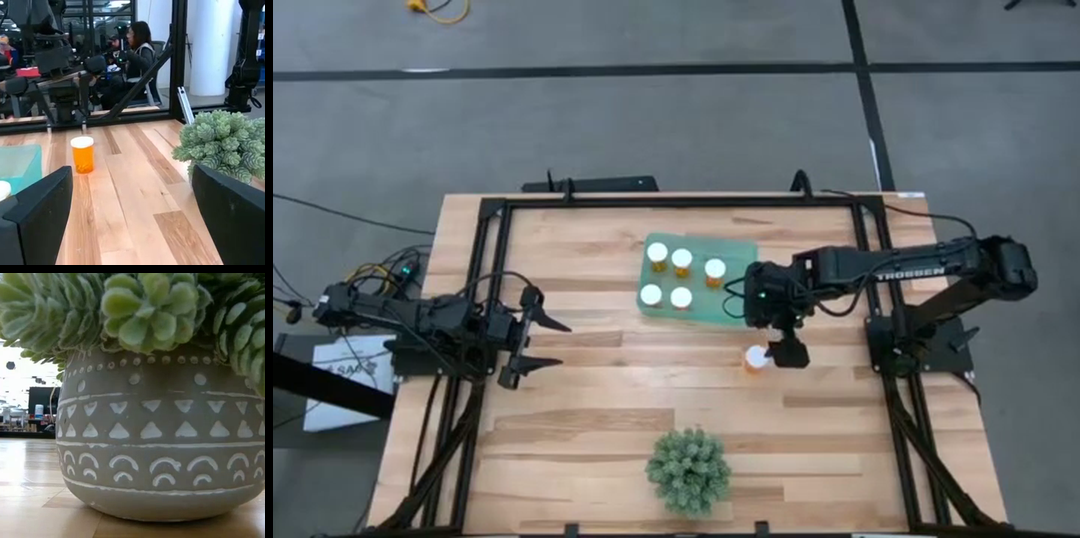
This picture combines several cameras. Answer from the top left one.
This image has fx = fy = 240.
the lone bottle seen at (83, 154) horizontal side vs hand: Left.
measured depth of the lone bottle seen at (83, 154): 47.4 cm.
